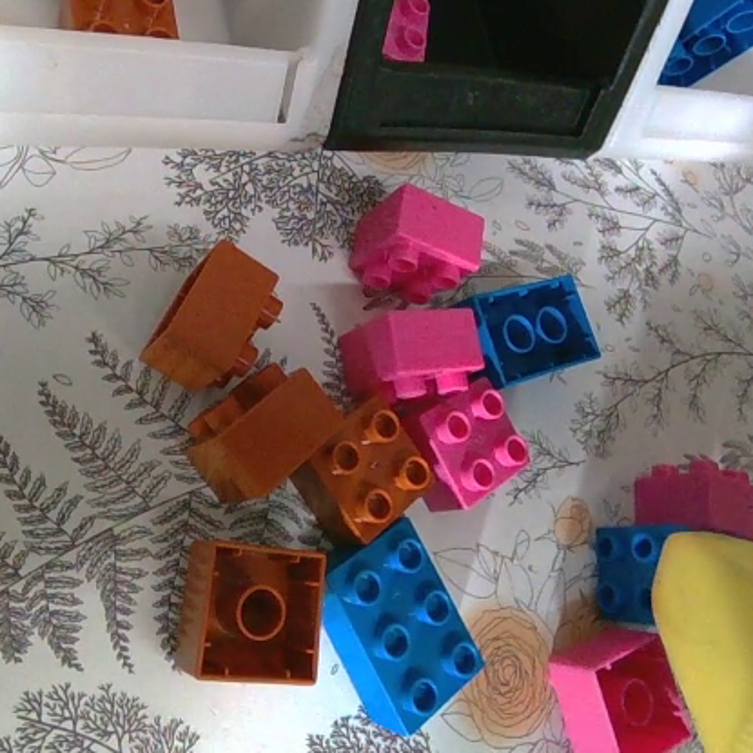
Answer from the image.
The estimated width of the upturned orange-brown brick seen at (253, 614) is 0.035 m.
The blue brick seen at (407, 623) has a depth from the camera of 0.194 m.
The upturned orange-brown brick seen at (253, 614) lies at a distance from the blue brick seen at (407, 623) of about 0.046 m.
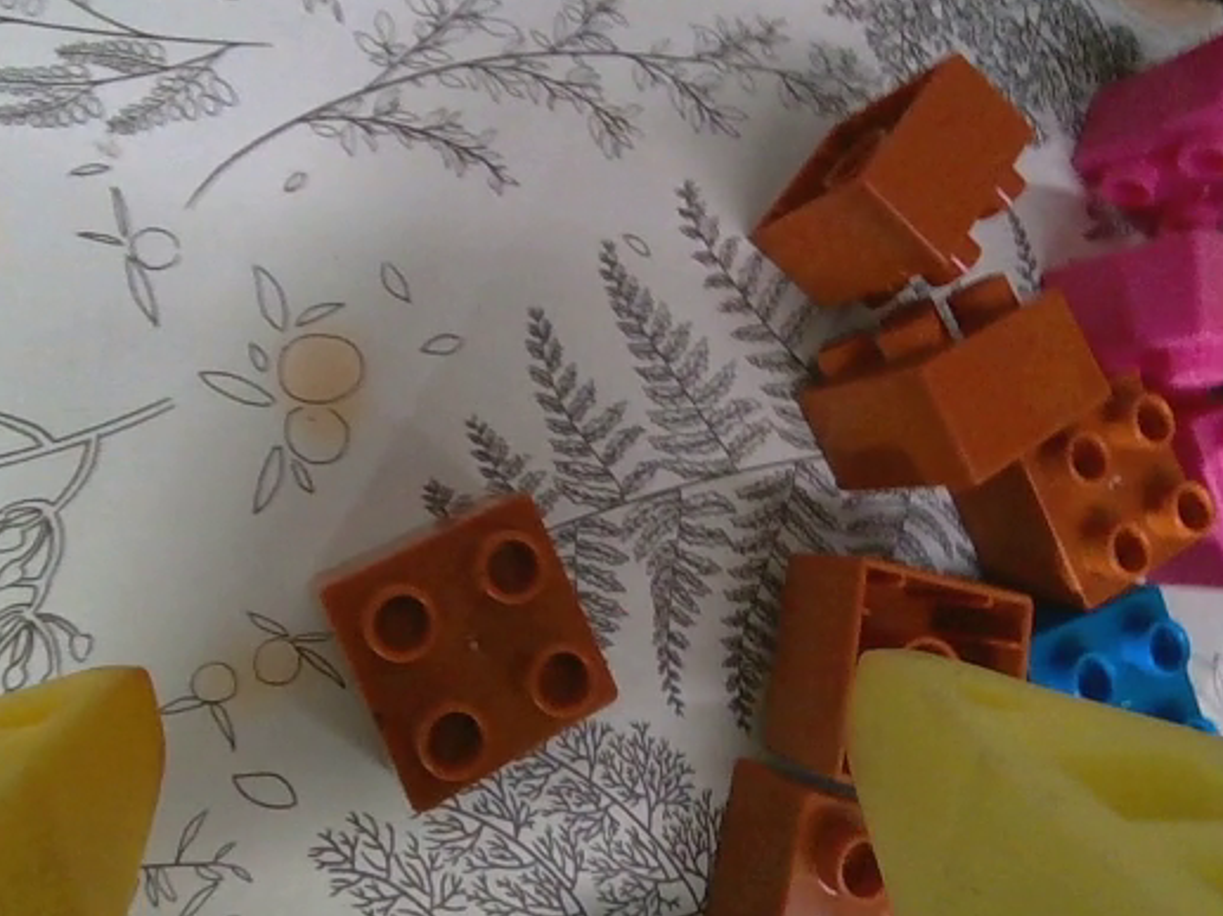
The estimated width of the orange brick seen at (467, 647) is 0.031 m.
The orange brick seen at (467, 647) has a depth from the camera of 0.124 m.
